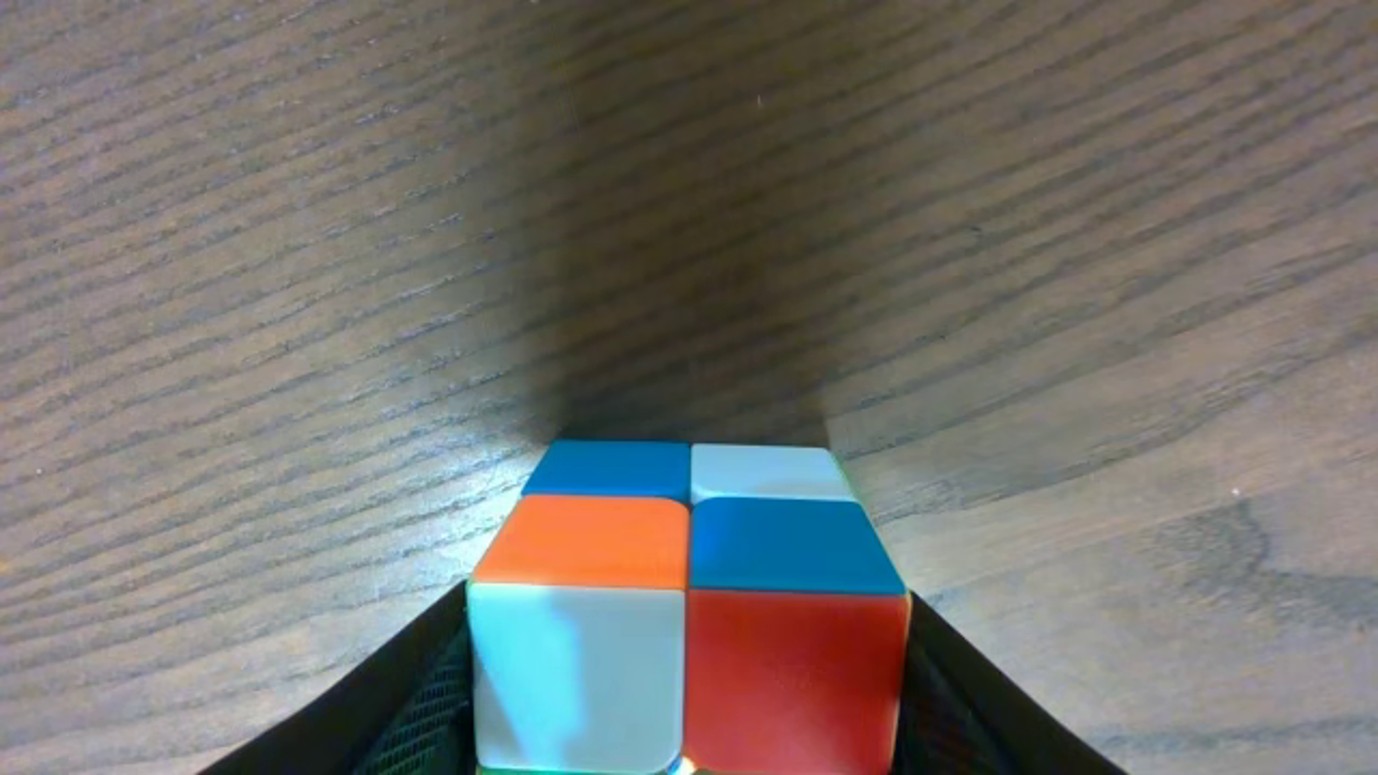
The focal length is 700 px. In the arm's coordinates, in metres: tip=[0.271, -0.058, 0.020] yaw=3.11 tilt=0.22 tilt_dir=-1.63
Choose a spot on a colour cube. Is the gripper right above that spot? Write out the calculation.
Colour cube: at (692, 595)
Spot straight below the gripper: (681, 641)
Gap right in the picture ~ 0.000 m
Gap up in the picture ~ 0.016 m
Picture right, in the arm's axes = (cos(yaw), sin(yaw)) = (cos(3.11), sin(3.11)) = (-1.000, 0.032)
Picture up, in the arm's axes = (-sin(yaw), cos(yaw)) = (-0.032, -1.000)
Move = gap right * picture right + gap up * picture up = 0.000 * (-1.000, 0.032) + 0.016 * (-0.032, -1.000) = (-0.001, -0.016) m
New position = tip + move = (0.271, -0.058) + (-0.001, -0.016) = (0.270, -0.074) m
Length of the move = sqrt((-0.001)**2 + (-0.016)**2) = 0.016 m
Lined up (within 0.02 m)? 0.016 < 0.02, so yes
